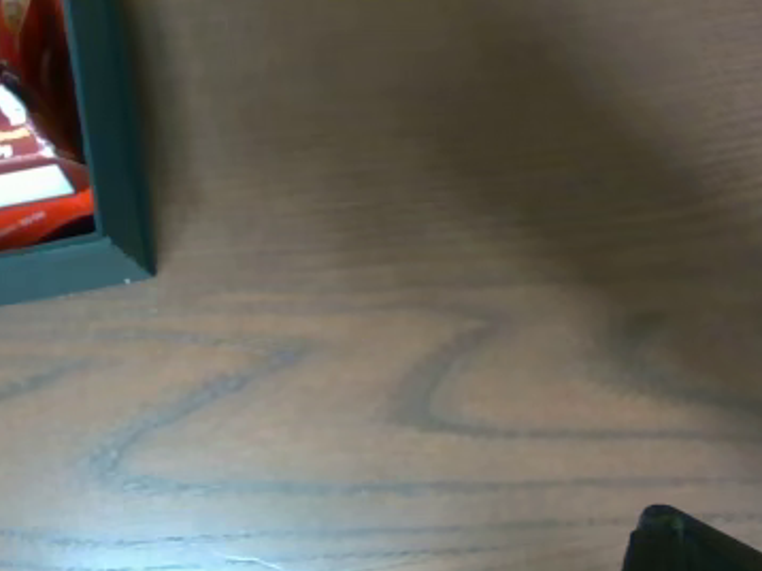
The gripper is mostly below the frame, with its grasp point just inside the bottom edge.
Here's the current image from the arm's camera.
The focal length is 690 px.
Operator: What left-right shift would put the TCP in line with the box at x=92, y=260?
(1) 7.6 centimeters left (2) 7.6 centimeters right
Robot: (1) 7.6 centimeters left
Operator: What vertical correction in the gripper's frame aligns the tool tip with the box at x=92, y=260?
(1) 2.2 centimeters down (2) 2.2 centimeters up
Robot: (1) 2.2 centimeters down
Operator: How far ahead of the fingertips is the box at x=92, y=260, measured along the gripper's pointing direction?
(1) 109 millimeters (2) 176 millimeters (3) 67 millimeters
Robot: (2) 176 millimeters
